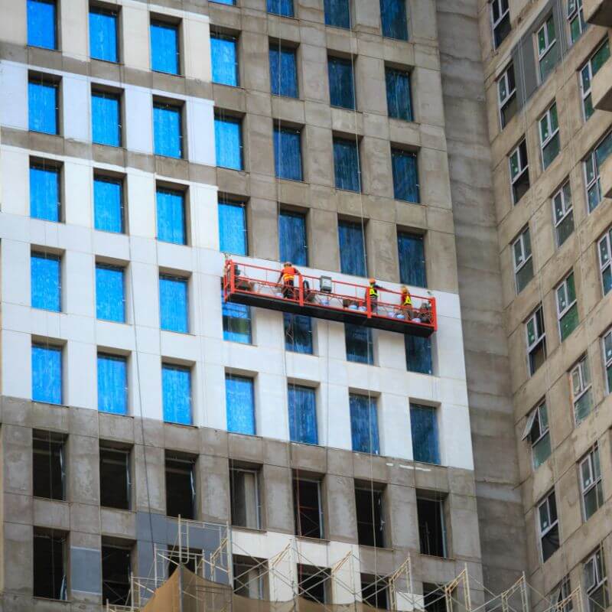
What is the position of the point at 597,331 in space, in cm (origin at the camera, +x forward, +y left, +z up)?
(7644, -1079, -95)

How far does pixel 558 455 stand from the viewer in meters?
78.1

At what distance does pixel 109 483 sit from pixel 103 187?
12094mm

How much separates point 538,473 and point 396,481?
5613mm

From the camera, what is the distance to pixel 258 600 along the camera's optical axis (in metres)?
69.6

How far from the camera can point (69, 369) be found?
74.9m

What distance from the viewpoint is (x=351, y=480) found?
7775cm

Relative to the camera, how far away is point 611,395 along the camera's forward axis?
74875 mm

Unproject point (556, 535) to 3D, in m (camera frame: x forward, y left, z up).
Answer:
(78.00, -9.45, -8.67)

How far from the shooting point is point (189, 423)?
251 feet

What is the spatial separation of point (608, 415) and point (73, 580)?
20.1m

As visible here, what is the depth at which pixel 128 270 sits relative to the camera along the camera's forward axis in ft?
256

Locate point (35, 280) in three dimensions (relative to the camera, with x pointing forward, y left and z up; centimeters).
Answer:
(7619, 996, 94)

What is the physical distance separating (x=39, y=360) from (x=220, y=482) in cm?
794

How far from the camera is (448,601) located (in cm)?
7531

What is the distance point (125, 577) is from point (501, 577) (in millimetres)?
15066

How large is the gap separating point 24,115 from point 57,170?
2.47 meters

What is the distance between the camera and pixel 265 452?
7681 centimetres
